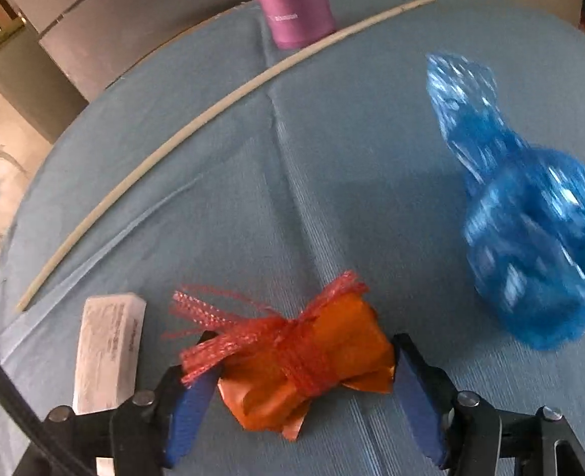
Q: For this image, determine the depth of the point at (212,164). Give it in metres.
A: Approximately 0.203 metres.
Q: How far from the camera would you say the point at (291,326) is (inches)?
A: Approximately 4.3 inches.
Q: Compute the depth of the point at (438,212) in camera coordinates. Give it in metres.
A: I'd estimate 0.141 metres.
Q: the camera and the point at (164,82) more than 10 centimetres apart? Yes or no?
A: Yes
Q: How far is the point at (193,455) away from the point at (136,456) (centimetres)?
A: Straight line: 8.7 centimetres.
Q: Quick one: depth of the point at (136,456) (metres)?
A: About 0.051 metres.
